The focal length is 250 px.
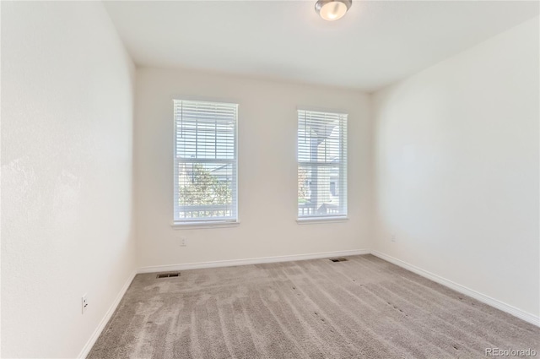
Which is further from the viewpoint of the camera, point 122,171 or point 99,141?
point 122,171

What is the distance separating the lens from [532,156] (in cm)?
211

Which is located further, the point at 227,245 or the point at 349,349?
the point at 227,245

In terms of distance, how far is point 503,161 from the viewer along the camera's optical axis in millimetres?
2314

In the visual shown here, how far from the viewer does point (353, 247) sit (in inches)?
156

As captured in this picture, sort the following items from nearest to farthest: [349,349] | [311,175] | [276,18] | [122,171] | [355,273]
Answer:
[349,349] < [276,18] < [122,171] < [355,273] < [311,175]

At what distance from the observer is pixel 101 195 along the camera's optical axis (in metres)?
1.99

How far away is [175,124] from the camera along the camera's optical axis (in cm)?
325

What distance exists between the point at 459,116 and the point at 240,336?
3.09 meters

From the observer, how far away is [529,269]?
2.12 meters

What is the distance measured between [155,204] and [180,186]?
1.25ft

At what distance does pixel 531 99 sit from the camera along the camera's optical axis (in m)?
2.12

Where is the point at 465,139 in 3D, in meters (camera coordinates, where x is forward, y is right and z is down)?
(2.63, 2.09, -0.43)

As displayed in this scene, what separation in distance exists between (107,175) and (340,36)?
2.53 metres

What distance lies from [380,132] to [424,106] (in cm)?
80

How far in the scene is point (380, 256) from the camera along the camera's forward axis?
12.5 feet

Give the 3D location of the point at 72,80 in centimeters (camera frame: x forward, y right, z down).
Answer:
(153, -123, -61)

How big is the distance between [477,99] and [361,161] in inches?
67.4

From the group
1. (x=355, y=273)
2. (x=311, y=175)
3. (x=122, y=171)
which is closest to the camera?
(x=122, y=171)

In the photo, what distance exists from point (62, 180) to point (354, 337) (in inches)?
88.8

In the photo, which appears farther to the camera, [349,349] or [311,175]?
[311,175]

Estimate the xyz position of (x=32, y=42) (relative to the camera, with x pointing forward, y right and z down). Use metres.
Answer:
(1.15, -1.12, -0.64)

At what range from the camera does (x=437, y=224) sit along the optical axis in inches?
116
